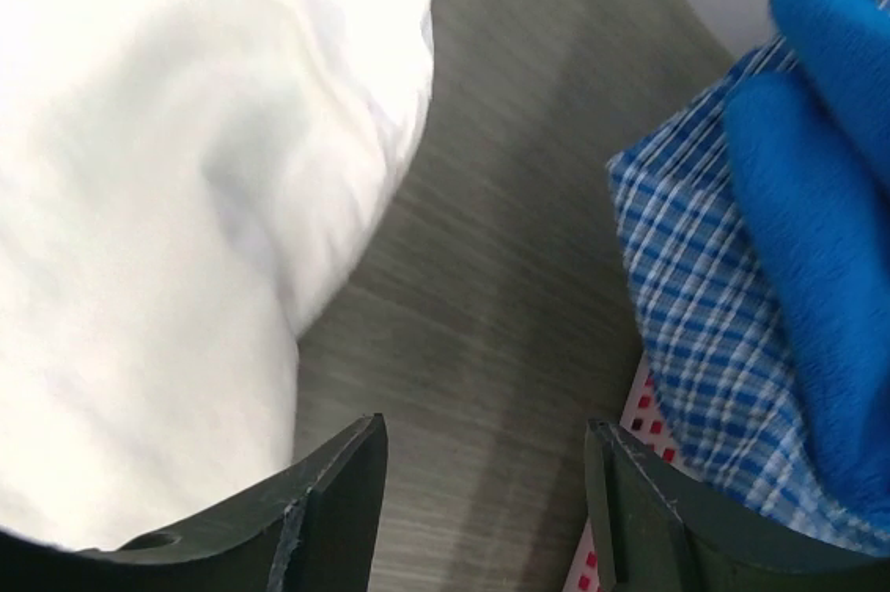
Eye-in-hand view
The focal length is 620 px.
1. To blur out the part of the blue-checked shirt at x=708, y=308 for privacy, which half of the image can stay sharp, right or left?
(A) right
(B) left
(B) left
2. If this photo were placed immediately to the left of another photo, would the white cloth at x=205, y=143 be closer to the join than to this photo's outer edge?
(A) yes
(B) no
(B) no
